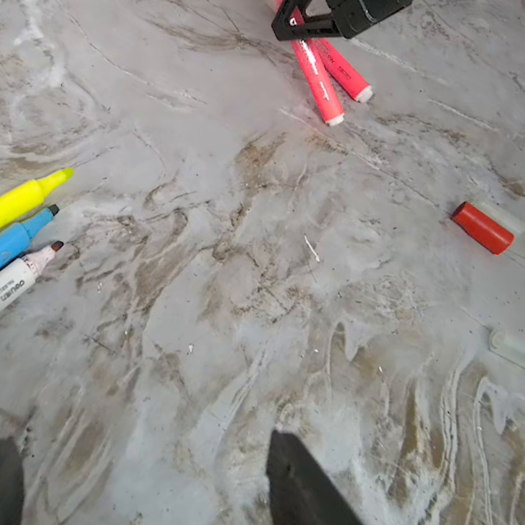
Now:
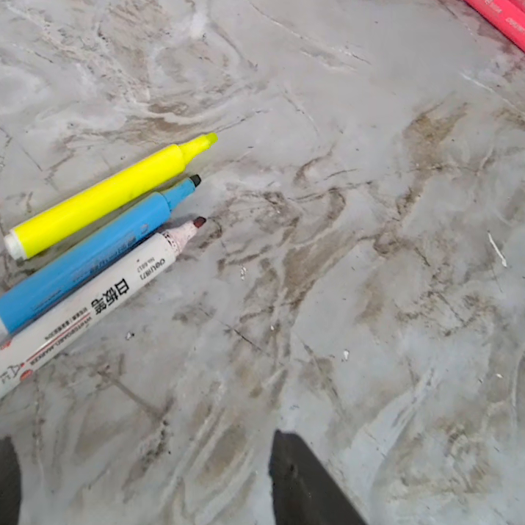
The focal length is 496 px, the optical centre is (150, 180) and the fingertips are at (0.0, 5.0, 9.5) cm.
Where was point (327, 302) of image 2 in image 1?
[173, 305]
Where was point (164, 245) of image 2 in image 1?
[23, 269]
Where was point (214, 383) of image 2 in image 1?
[74, 387]
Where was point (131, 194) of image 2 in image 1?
out of view
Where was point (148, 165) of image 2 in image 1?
[9, 199]
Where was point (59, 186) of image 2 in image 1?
out of view
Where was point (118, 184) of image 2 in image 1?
out of view
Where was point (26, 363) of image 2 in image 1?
out of view
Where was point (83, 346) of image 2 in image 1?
out of view
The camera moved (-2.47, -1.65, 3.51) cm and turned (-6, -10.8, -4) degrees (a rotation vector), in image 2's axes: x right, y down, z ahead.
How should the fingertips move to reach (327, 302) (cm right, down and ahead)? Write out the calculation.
In image 1: (173, 305)
Lens distortion: small
Corrected for the turn = (173, 305) rotated by (6, 10.8, 4) degrees = (260, 258)
Parallax in x = 260 - 327 = -67 px
Pixels from centre = 260 - 150 = 110 px
Depth = (focal length · move right - pixels from centre · move ahead) / parallax = (496 · (-2.47) - 110 · 3.51) / (-67) = (-1225.12 - 386.1) / (-67) = -1611.22 / (-67) = 24.0 cm
Right of the camera ≈ 8.5 cm
Down from the camera ≈ 5.6 cm
Offset = (right, down, depth) - fingertips = (8.5, 5.6, 24.0) - (0.0, 5.0, 9.5) = (8.5, 0.6, 14.5) cm
Between the fingers? no
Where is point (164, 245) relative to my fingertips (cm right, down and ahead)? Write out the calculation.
In image 1: (23, 269)
Lens distortion: small
Corrected for the turn = (23, 269) rotated by (6, 10.8, 4) degrees = (116, 209)
Parallax in x = 116 - 164 = -48 px
Pixels from centre = 116 - 150 = -34 px
Depth = (focal length · move right - pixels from centre · move ahead) / parallax = (496 · (-2.47) - (-34) · 3.51) / (-48) = (-1225.12 - (-119.34)) / (-48) = -1105.78 / (-48) = 23.0 cm
Right of the camera = (x - centre x) · depth / focal length = (164 - 150) · 23.0 / 496 = 0.6 cm
Down from the camera = (y - centre y) · depth / focal length = (245 - 180) · 23.0 / 496 = 3.0 cm
Offset = (right, down, depth) - fingertips = (0.6, 3.0, 23.0) - (0.0, 5.0, 9.5) = (0.6, -2.0, 13.5) cm
Between the fingers? no
